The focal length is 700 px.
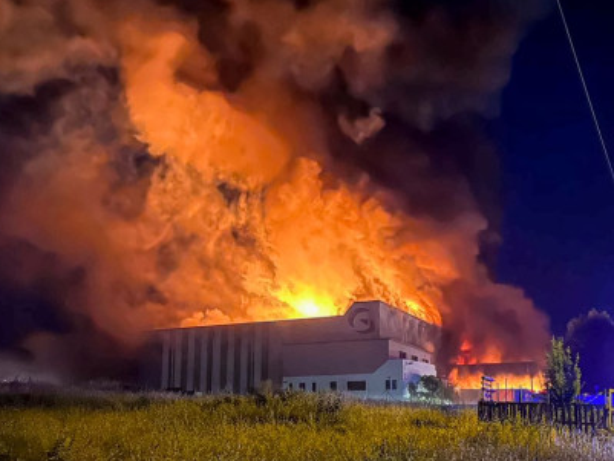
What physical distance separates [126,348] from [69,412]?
51933 mm

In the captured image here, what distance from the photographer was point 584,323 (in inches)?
2379

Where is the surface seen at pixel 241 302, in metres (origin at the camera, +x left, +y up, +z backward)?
(6.79, -7.43, -71.78)

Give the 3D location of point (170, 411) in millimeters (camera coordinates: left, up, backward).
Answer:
(4296, -5696, -22004)

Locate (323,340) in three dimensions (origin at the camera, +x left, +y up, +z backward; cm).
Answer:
(-157, -1042, -6613)

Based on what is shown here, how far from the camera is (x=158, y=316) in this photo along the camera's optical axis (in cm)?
7266

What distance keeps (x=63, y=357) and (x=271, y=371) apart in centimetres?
1921

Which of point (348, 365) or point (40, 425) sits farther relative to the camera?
point (348, 365)

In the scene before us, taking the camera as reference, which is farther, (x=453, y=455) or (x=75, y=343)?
(x=75, y=343)

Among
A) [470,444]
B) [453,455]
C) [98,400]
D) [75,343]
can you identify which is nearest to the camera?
[453,455]

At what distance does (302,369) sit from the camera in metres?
66.2

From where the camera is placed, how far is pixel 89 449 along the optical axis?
40.8 ft

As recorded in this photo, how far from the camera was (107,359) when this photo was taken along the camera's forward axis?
6866 cm

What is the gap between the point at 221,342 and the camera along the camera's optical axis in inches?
2732

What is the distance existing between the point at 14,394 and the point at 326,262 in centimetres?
4524

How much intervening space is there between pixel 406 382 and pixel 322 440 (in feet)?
163

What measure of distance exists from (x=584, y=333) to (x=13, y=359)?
4847 cm

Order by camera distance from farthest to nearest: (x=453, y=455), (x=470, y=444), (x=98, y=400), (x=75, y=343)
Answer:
(x=75, y=343) > (x=98, y=400) > (x=470, y=444) > (x=453, y=455)

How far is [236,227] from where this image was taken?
68.6 m

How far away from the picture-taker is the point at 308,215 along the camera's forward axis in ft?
225

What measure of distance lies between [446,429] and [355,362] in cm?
4667

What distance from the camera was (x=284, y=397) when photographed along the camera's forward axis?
26204 mm

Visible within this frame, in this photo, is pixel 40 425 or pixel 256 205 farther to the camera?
pixel 256 205
